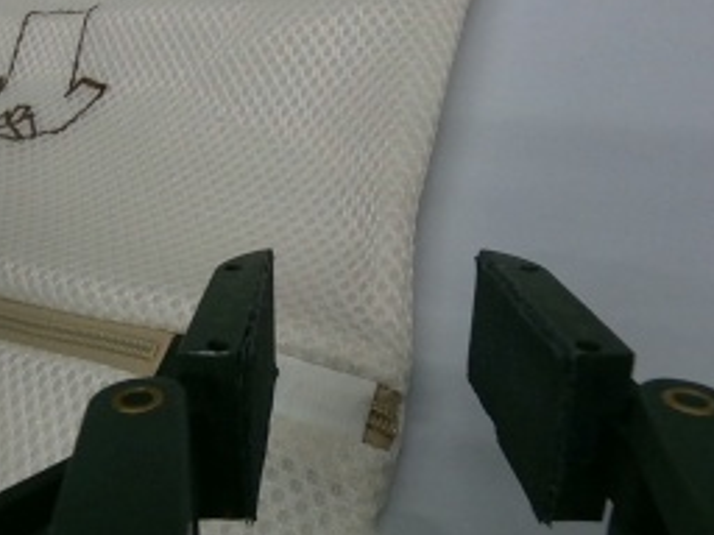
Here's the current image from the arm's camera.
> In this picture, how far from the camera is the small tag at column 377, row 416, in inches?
Approx. 4.4 inches.
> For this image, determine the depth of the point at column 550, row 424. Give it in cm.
Approx. 7.5 centimeters.
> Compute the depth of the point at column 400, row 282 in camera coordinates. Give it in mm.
Approx. 137 millimeters.
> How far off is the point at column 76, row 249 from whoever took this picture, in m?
Approx. 0.160 meters.
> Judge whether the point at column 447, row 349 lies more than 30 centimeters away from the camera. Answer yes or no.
No.
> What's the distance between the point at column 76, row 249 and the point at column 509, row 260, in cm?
Approx. 11.9 centimeters.
